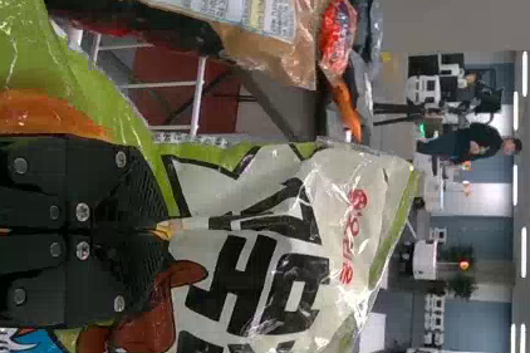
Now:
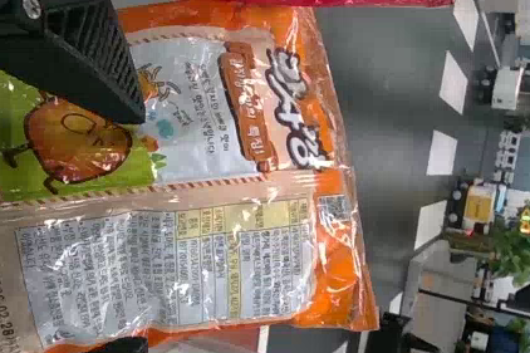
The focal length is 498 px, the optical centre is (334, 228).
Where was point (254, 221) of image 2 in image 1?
out of view
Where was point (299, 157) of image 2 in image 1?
out of view
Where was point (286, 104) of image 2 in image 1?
out of view
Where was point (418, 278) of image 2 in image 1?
out of view
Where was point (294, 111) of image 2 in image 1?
out of view
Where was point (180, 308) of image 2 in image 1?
out of view
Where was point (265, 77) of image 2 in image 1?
out of view
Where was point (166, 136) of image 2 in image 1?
out of view
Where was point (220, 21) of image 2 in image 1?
out of view
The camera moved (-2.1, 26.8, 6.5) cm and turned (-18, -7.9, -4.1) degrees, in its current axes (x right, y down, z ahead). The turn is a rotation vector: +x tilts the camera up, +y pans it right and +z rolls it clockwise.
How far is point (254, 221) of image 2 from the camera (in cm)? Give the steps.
Same point in image 1: out of view, so can't triangulate
Estimated depth ≈ 20.8 cm
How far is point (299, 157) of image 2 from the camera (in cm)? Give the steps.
Same point in image 1: out of view, so can't triangulate
Estimated depth ≈ 22.2 cm
